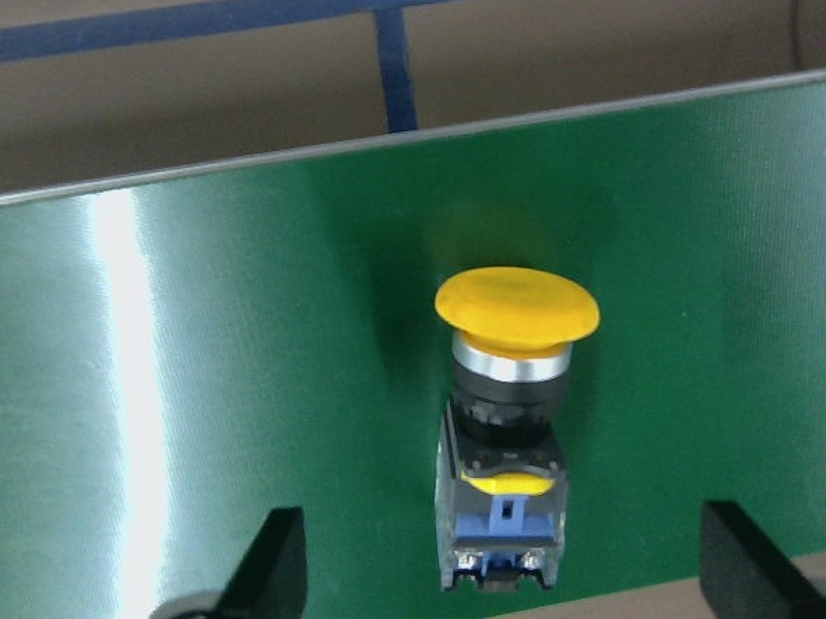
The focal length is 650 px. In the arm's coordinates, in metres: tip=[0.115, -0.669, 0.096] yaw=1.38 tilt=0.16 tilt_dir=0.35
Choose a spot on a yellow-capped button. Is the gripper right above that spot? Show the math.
Yellow-capped button: at (517, 312)
Spot straight below the gripper: (497, 517)
Gap right in the picture ≈ 0.007 m
Gap up in the picture ≈ 0.050 m
Picture right, in the arm's axes = (cos(yaw), sin(yaw)) = (cos(1.38), sin(1.38)) = (0.190, 0.982)
Picture up, in the arm's axes = (-sin(yaw), cos(yaw)) = (-0.982, 0.190)
Move = gap right × picture right + gap up × picture up = 0.007 × (0.190, 0.982) + 0.050 × (-0.982, 0.190) = (-0.048, 0.016) m
Target = tip + move = (0.115, -0.669) + (-0.048, 0.016) = (0.067, -0.653) m
Distance to move = √((-0.048)² + 0.016²) = 0.051 m
Lined up (within 0.02 m)? 0.051 ≥ 0.02, so no
